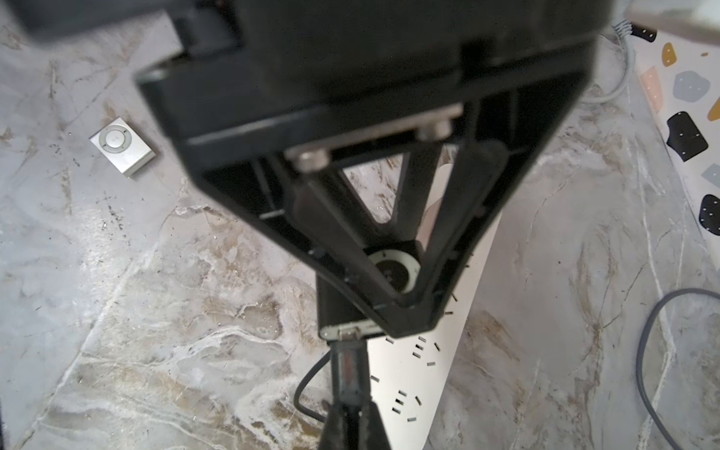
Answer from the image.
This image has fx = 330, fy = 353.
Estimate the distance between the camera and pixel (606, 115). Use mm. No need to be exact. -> 418 mm
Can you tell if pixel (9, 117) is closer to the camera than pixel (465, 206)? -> No
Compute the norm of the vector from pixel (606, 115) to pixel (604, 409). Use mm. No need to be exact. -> 316 mm
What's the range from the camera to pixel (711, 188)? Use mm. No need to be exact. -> 429 mm
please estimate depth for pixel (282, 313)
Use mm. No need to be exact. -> 276 mm
